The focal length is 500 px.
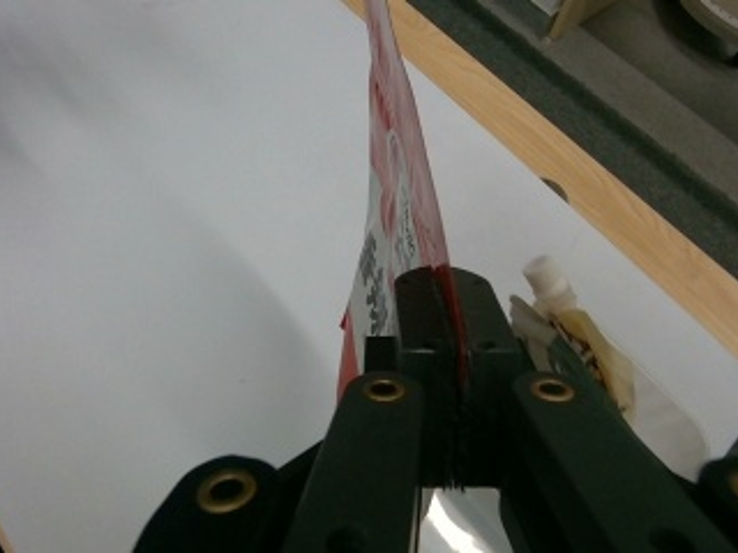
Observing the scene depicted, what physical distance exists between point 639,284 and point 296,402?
0.317m

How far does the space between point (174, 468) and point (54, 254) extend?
7.71 inches

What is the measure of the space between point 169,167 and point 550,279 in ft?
1.138

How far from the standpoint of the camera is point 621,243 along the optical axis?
0.481 meters

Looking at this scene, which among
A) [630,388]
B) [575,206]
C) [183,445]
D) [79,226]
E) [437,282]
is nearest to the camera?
[437,282]

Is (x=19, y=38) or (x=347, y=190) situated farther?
(x=19, y=38)

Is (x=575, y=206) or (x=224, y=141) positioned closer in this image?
(x=224, y=141)

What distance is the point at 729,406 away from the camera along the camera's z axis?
396mm

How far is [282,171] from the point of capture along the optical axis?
17.97 inches

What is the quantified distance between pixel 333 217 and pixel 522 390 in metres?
0.379

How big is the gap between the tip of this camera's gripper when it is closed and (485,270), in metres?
0.330

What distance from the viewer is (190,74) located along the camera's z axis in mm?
499

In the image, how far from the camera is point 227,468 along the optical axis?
0.198ft

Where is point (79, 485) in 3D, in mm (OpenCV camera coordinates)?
(-187, 135, 332)

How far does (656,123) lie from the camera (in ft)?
4.610

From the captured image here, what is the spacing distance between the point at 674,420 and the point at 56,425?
0.404 m

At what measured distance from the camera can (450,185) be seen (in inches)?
18.40

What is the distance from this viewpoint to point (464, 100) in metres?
0.546

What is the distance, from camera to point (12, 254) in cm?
39.8

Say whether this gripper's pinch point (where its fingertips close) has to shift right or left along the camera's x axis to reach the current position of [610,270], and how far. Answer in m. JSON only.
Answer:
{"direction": "right", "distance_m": 0.204}

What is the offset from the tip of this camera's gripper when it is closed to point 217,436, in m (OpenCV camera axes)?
(-0.119, 0.105, 0.240)

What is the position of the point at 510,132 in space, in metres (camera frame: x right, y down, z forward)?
(0.153, -0.155, 0.532)

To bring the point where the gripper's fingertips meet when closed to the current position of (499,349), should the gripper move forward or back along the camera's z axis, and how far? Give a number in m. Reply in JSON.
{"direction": "back", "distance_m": 0.032}

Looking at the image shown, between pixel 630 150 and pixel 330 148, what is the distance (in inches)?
47.41

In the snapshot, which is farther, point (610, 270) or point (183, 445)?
point (610, 270)

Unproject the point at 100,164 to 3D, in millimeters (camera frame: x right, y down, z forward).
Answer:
(-231, -97, 442)

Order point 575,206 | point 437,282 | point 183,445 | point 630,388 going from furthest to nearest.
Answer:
point 575,206 > point 183,445 > point 630,388 > point 437,282
